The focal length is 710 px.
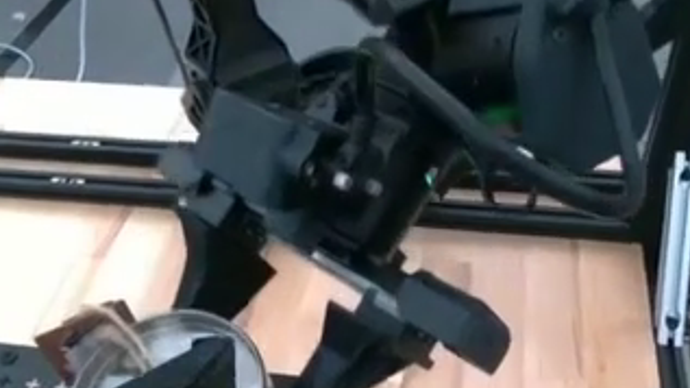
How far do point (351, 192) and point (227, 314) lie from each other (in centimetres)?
11.0

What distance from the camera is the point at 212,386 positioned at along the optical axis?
0.312 ft

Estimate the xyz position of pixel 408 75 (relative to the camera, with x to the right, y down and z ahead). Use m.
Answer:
(0.025, -0.045, 0.272)

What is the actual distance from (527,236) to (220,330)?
1.276 feet

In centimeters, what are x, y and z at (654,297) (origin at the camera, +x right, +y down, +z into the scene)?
(25.9, 8.6, 56.1)

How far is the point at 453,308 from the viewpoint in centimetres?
25.0

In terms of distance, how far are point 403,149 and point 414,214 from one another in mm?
30

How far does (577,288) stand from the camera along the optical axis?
57.4 cm

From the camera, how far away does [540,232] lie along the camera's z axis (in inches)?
24.36

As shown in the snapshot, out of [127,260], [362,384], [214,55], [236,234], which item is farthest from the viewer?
[127,260]

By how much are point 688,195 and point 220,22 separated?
1.296 ft

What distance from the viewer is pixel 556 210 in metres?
0.620

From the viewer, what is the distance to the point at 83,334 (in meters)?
0.301

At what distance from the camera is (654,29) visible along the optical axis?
1.590ft

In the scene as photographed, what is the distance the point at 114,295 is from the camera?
61.9cm

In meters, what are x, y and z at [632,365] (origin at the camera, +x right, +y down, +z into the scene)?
(0.222, 0.132, 0.516)

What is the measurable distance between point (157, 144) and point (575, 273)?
1.396 feet

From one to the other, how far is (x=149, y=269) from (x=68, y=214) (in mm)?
116

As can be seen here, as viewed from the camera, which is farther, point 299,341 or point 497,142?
point 299,341

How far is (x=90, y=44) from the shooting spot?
102.31 inches

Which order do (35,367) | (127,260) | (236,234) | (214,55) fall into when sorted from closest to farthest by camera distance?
(236,234)
(35,367)
(214,55)
(127,260)

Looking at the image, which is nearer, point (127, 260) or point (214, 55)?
point (214, 55)

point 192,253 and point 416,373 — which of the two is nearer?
point 192,253
